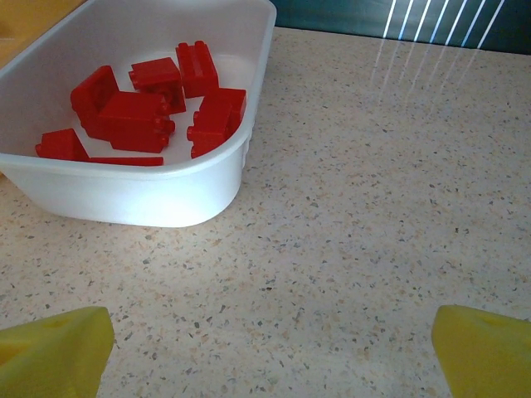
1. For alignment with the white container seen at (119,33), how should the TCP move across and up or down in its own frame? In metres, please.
left 0.144 and up 0.081
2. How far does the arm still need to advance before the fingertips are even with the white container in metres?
0.278
